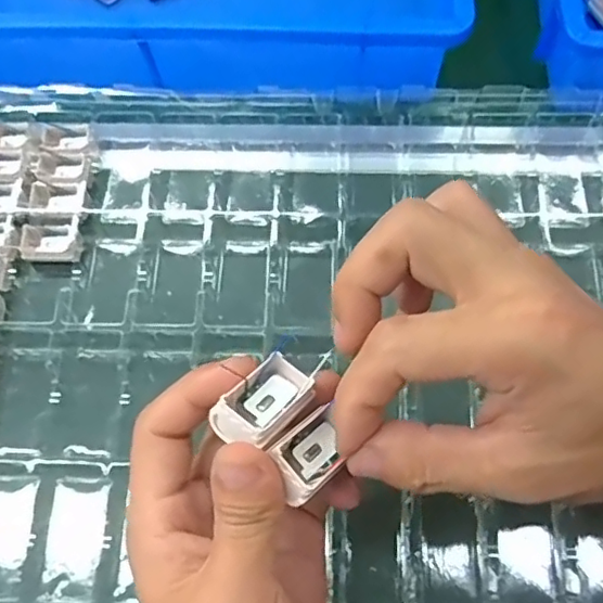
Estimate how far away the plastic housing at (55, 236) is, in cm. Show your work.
Endpoints: (19, 240), (83, 240)
True size ≈ 4.1 cm
Size in pixels = 83 − 19 = 64 px
Focal length ≈ 620 px
Distance = focal length × true size ÷ size in pixels = 620 × 4.1 ÷ 64 = 39.7 cm
